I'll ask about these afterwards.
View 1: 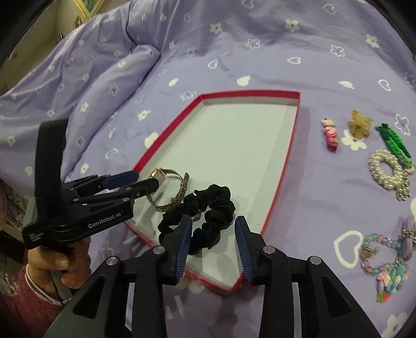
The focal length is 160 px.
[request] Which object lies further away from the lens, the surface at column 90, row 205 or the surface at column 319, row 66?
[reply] I'd go with the surface at column 319, row 66.
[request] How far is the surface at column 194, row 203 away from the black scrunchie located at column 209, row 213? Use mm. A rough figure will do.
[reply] They're about 19 millimeters apart.
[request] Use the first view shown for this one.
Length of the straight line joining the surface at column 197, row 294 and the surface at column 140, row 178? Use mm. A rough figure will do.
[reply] Approximately 199 millimeters.
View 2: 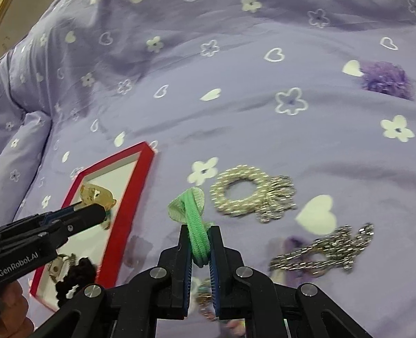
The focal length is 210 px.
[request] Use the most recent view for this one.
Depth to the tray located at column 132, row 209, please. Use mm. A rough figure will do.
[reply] I'd estimate 272 millimeters.
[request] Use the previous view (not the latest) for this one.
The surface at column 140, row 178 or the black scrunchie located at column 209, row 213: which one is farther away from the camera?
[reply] Farther: the surface at column 140, row 178
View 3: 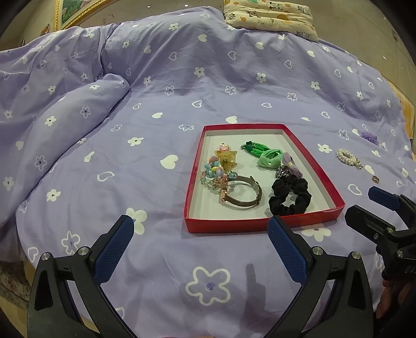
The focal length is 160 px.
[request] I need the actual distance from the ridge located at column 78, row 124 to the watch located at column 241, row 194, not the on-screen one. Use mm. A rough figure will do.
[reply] That's roughly 552 millimeters.
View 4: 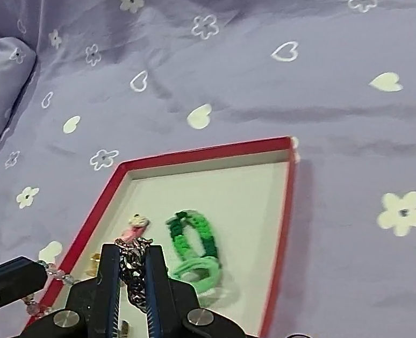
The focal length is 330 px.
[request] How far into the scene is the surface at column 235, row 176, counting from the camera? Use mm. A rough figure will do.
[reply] Close to 345 millimeters.
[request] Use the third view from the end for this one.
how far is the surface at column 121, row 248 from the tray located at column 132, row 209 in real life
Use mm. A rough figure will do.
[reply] Close to 59 millimeters.
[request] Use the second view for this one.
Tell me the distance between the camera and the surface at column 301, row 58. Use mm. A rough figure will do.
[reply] 307 millimeters or so.
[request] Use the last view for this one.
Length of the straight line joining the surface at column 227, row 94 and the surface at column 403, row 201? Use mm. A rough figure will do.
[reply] I get 264 millimeters.
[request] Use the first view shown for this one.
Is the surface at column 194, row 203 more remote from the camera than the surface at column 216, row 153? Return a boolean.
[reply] False
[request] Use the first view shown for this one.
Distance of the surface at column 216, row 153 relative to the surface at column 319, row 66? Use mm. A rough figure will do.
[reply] Close to 323 millimeters.
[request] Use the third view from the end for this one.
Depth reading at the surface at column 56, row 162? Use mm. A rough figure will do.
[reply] 566 millimeters from the camera.
